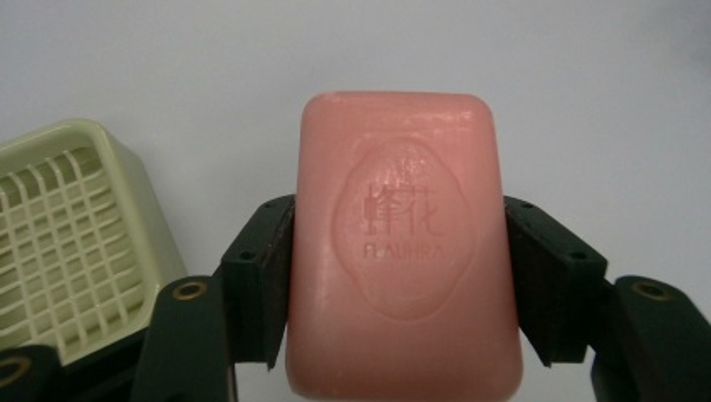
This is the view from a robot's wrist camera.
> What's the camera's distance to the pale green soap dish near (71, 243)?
173 millimeters
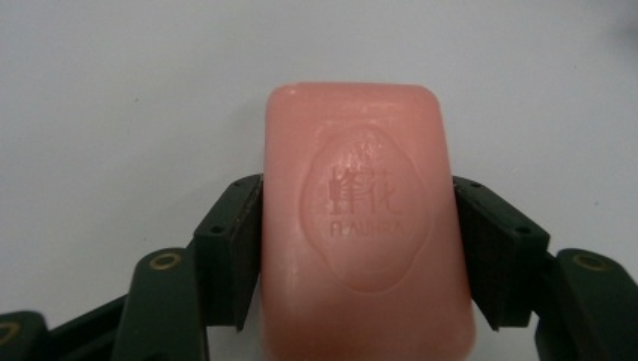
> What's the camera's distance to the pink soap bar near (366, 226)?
78 millimeters
